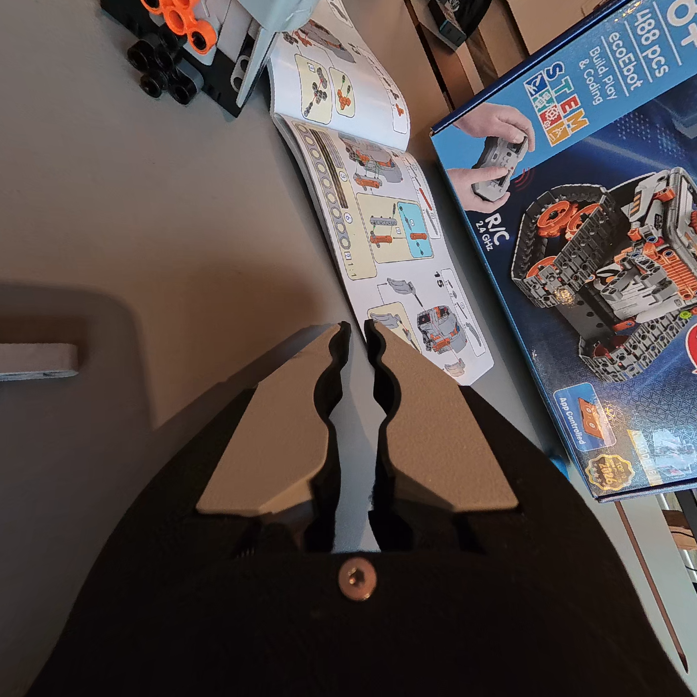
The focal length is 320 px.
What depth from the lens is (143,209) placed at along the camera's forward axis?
0.402ft

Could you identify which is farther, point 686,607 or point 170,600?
point 686,607

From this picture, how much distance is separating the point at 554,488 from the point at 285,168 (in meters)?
0.182

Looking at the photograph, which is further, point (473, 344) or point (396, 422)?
point (473, 344)

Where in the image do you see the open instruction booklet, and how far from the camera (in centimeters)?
[373, 219], 19.9 centimeters

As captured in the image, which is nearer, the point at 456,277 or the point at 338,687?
the point at 338,687

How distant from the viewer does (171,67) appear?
136 mm

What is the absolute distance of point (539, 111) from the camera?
21.9 cm

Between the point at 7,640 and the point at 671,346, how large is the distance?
1.099 feet

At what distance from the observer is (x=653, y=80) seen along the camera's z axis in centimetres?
19.5

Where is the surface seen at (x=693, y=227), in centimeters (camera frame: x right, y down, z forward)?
(22.1, -7.7, 19.8)

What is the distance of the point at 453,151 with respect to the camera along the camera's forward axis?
0.244 m

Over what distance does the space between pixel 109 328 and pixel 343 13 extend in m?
0.304

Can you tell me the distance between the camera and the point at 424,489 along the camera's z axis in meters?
0.066

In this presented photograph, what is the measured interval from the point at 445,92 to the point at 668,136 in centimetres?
25.7

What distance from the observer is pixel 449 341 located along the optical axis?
22.2 centimetres

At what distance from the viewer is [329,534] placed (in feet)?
0.422

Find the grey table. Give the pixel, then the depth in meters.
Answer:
[144,203], 0.124 meters

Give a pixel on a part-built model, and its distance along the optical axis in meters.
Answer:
(194,24), 0.122 meters

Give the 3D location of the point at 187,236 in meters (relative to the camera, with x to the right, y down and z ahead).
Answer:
(-0.062, -0.044, 0.130)

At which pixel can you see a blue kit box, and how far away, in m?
[623, 240], 0.213 m
